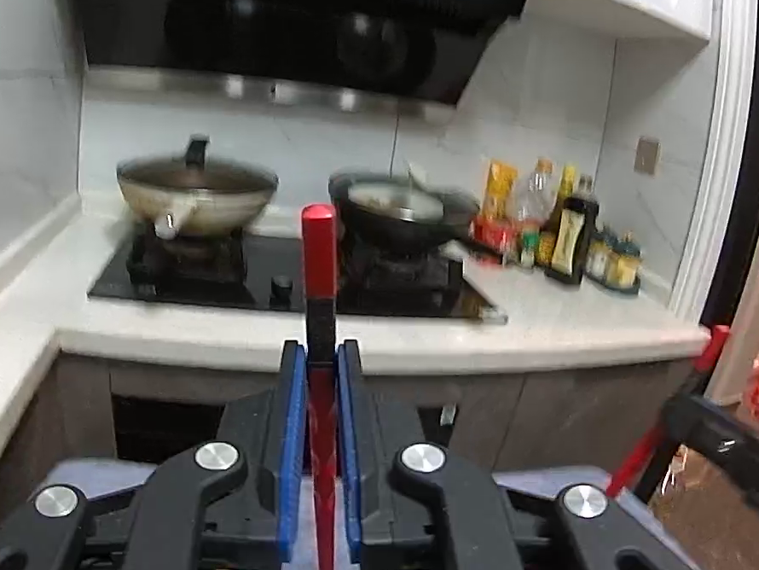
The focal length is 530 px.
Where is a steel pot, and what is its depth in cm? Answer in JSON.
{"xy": [194, 196], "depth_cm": 88.4}
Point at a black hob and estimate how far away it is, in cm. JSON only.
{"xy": [246, 269], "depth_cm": 101.5}
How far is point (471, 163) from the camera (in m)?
1.36
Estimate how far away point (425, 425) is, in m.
0.87
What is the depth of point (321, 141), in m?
1.29
